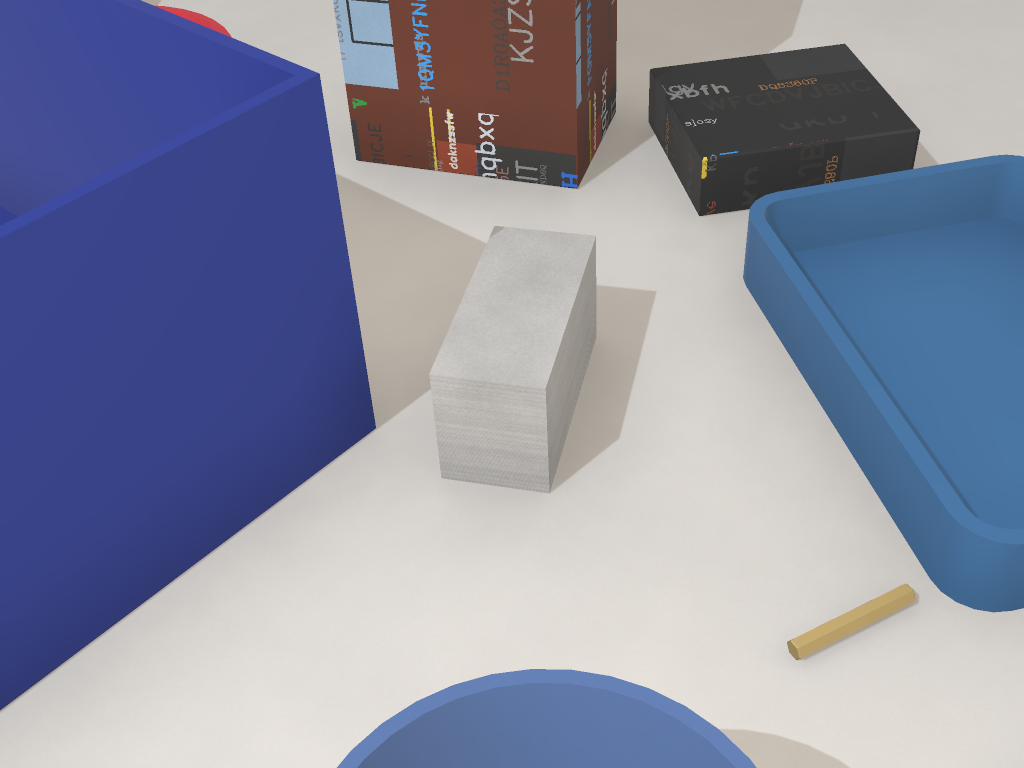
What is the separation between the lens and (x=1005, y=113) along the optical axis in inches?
20.30

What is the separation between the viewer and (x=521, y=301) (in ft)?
1.206

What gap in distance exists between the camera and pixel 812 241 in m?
0.443

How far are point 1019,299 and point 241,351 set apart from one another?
0.841 ft

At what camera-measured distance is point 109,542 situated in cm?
32.1

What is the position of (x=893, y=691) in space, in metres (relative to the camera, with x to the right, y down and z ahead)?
(0.094, 0.076, 0.308)

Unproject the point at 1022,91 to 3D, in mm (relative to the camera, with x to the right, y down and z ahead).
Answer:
(215, -123, 529)

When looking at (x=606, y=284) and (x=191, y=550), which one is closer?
(x=191, y=550)

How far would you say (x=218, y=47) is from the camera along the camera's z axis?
12.88 inches

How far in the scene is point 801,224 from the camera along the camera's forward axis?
1.433 ft

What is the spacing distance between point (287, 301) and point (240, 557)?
2.92 inches

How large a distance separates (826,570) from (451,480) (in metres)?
0.110

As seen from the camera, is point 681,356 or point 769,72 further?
point 769,72

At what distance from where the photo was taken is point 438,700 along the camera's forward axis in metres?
0.222

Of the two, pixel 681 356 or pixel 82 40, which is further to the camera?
pixel 681 356

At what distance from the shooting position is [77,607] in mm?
322

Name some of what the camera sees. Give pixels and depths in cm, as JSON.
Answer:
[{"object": "box", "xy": [776, 125], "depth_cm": 46.7}]

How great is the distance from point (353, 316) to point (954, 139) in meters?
0.276
